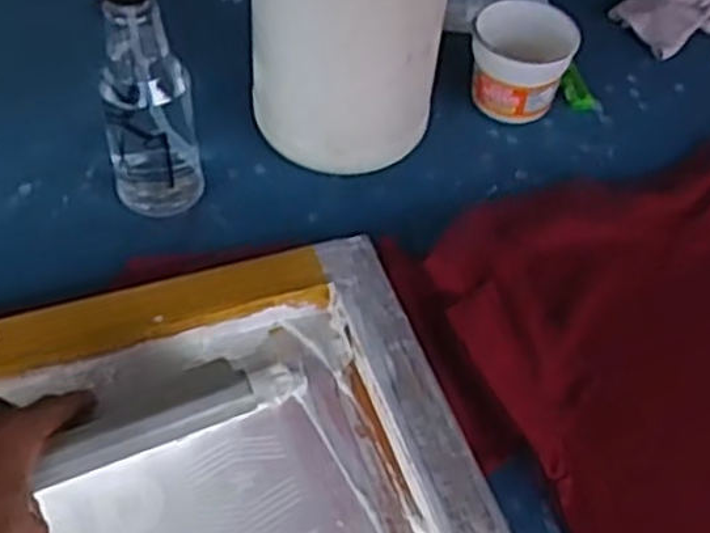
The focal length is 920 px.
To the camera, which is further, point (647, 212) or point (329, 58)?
point (647, 212)

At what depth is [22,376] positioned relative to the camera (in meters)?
0.63

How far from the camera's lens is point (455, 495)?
1.862ft

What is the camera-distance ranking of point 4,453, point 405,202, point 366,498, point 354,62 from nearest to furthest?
point 4,453, point 366,498, point 354,62, point 405,202

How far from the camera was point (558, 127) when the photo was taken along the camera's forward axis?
0.86m

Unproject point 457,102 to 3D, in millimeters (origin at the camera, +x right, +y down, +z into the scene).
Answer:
(95, -149, 852)

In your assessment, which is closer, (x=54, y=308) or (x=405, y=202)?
(x=54, y=308)

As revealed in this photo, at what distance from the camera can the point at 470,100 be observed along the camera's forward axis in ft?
2.81

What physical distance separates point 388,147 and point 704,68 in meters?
0.38

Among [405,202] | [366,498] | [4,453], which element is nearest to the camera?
[4,453]

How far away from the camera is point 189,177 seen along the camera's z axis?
767mm

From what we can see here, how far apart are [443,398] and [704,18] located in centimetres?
58.3

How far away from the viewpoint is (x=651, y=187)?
0.79 meters

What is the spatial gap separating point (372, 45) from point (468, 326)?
219mm

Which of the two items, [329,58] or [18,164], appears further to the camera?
[18,164]

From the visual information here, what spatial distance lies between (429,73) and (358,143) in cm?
8.0

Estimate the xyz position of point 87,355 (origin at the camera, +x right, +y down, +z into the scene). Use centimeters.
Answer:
(-18.5, 6.2, 64.7)

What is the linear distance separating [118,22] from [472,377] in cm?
34.5

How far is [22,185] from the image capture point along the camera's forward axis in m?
0.77

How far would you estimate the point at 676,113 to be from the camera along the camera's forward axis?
0.88 meters

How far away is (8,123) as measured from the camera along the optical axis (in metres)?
0.81

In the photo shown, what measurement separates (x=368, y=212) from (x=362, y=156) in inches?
1.94

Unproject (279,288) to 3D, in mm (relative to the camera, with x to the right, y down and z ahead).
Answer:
(-55, 17, 680)
